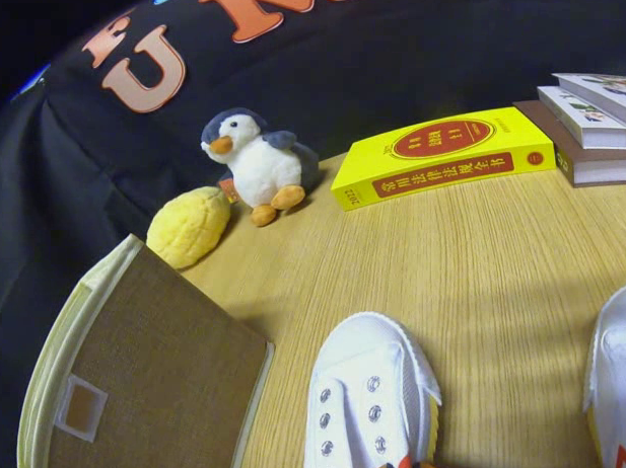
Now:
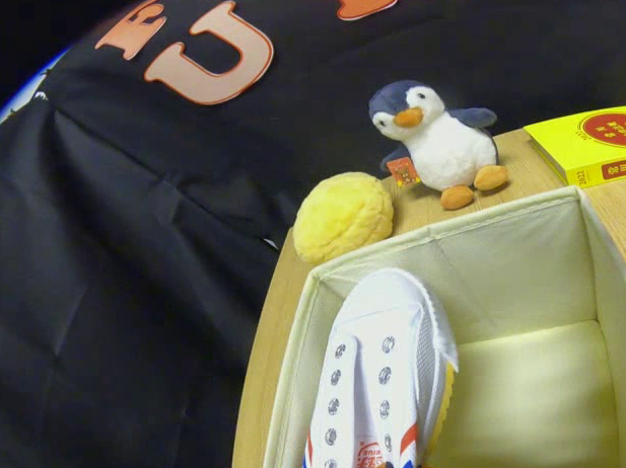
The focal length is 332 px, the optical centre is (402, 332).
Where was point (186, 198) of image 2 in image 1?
[117, 189]
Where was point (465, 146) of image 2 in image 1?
[264, 169]
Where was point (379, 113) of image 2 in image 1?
[203, 142]
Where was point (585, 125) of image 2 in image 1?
[405, 137]
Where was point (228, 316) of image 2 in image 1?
hidden
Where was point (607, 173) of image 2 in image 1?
[381, 190]
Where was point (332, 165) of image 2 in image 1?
hidden
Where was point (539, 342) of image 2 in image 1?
hidden
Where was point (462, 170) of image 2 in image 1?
[261, 191]
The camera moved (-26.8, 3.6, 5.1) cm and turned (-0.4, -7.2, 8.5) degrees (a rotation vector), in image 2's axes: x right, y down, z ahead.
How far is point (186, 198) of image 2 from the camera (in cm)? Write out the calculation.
Match in image 1: (117, 189)
Lens distortion: too large to triangulate
Depth ~ 70.6 cm
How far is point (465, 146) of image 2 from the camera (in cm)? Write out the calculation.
Match in image 1: (264, 169)
Lens distortion: too large to triangulate
Depth ~ 36.9 cm
